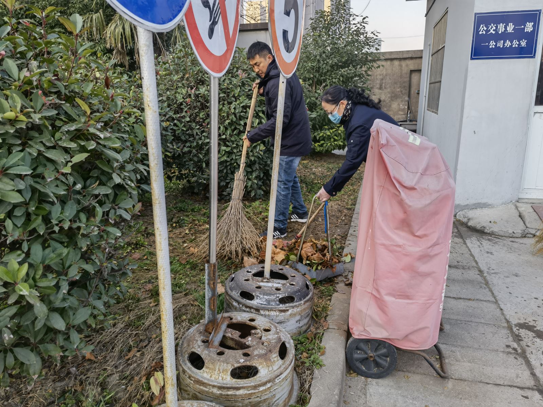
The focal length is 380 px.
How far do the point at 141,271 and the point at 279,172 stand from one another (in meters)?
1.90

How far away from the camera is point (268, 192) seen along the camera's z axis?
600 cm

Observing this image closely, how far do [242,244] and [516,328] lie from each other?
2488mm

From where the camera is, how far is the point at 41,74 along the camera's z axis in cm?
174

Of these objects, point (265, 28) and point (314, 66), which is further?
point (314, 66)

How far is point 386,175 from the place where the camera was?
7.16 ft

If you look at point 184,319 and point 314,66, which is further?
point 314,66

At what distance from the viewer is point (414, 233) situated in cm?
220

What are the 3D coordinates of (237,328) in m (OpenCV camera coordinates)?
(-0.20, 0.75, 2.24)

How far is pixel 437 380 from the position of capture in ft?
7.97

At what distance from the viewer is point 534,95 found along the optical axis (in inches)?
193

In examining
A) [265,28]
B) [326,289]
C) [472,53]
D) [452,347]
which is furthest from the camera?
[265,28]

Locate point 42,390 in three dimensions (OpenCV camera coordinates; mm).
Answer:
(-1233, 1008, 2031)

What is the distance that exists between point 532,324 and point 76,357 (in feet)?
10.8

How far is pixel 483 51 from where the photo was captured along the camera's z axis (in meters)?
4.95

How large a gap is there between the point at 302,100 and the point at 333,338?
109 inches

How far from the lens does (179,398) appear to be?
1991mm

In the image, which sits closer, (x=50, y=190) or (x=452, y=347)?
(x=50, y=190)

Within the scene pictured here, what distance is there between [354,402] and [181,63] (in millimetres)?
4891

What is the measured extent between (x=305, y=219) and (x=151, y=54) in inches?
155

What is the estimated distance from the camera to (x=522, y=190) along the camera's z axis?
17.0ft

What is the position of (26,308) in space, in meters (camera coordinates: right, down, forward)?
(-1.03, 0.44, 1.58)

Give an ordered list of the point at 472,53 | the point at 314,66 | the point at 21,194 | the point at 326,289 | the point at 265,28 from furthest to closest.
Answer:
the point at 314,66 > the point at 265,28 > the point at 472,53 > the point at 326,289 > the point at 21,194
